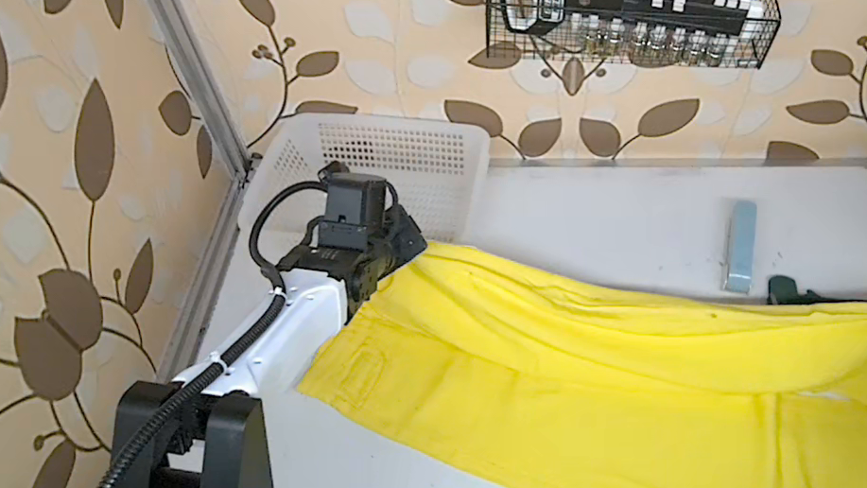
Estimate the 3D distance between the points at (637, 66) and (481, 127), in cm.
27.2
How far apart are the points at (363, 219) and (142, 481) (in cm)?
32.3
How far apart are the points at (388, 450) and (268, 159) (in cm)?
50.4
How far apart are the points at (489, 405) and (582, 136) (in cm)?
51.8
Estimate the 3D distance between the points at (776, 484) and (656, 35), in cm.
59.0
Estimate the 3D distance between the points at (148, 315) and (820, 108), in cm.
109.5
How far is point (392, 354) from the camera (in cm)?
98.8
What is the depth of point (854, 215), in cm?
116.8
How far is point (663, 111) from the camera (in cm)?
117.6
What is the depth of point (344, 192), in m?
0.70
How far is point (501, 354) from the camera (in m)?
0.96
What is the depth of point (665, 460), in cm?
89.2
